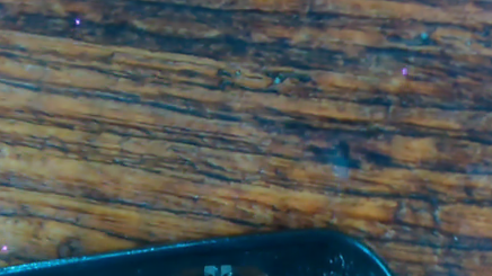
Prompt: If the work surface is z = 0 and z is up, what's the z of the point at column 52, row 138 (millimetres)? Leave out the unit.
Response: 0

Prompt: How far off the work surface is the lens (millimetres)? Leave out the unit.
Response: 302

